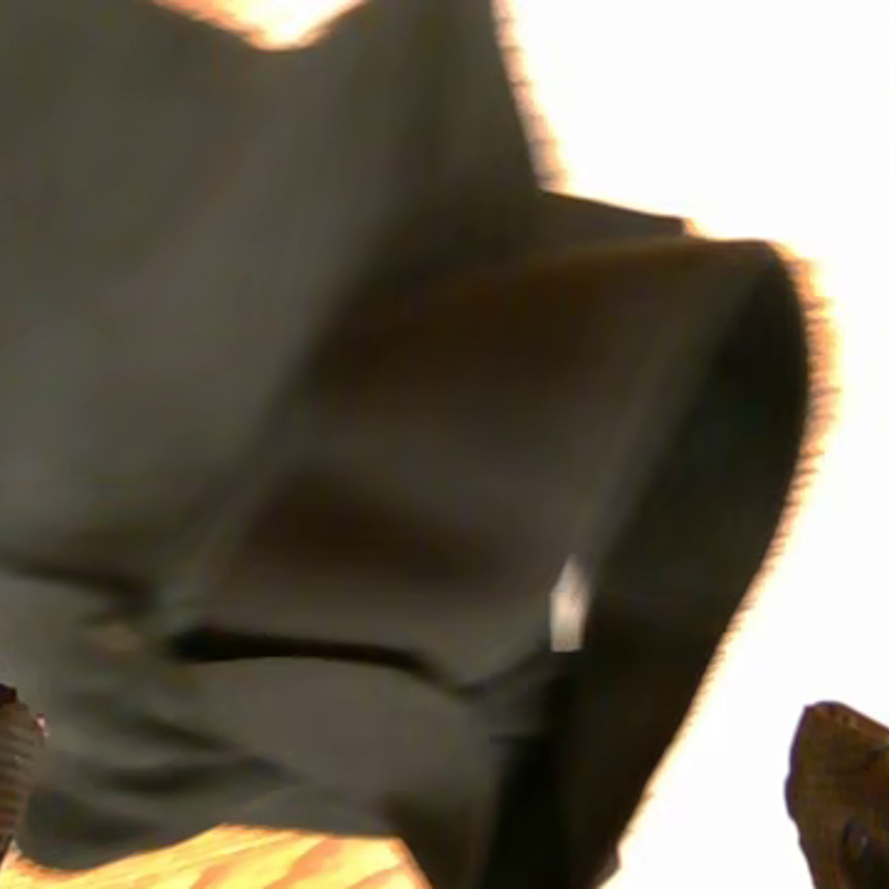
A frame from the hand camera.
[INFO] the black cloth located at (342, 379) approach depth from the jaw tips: 0.124 m
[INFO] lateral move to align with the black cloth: 0.018 m left
